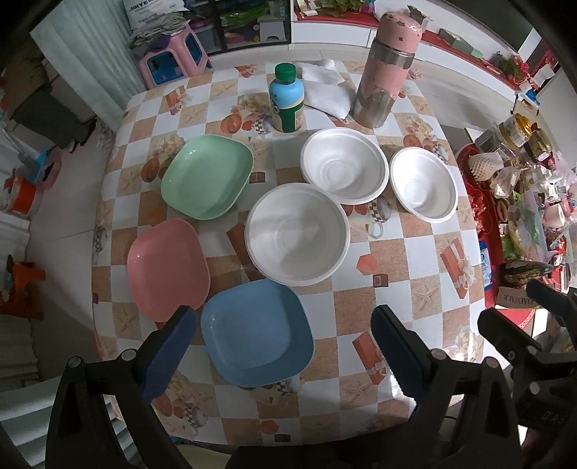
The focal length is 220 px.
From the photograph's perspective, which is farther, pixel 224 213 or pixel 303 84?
pixel 303 84

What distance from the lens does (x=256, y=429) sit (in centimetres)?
25.7

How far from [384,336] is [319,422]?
0.29 metres

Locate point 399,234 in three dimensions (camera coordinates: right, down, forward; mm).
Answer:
(178, -18, 308)

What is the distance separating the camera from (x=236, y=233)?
31.5 cm

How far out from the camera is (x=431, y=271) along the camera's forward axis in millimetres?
294

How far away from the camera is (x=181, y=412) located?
0.26 meters

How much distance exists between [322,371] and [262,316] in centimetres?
11.7

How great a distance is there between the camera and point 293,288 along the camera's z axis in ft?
0.98

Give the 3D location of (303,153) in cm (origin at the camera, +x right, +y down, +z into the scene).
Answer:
(2.8, -12.7, 28.7)

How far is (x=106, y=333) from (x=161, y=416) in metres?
0.18

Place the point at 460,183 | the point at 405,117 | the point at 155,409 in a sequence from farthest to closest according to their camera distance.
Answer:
1. the point at 405,117
2. the point at 460,183
3. the point at 155,409

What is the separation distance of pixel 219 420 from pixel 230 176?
393mm

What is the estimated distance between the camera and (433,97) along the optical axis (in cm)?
100.4

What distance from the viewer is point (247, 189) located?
32.7 centimetres

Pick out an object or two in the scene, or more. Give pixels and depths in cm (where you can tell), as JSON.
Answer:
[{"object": "pink stool", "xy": [172, 55]}, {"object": "checkered table", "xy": [408, 252], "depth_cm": 30.2}, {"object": "white cloth", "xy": [326, 88], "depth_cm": 31.8}]

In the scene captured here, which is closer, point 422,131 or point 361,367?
point 361,367

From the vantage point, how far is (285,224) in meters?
0.32
